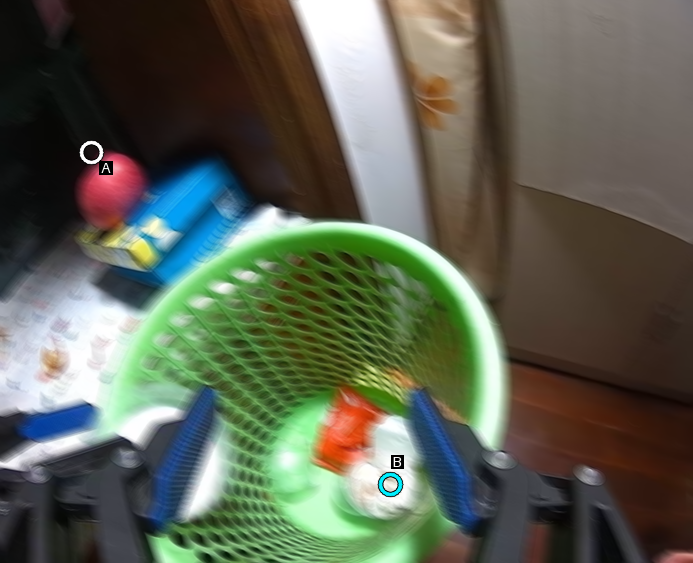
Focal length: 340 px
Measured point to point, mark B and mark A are 103.2 centimeters apart.
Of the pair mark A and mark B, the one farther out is mark A.
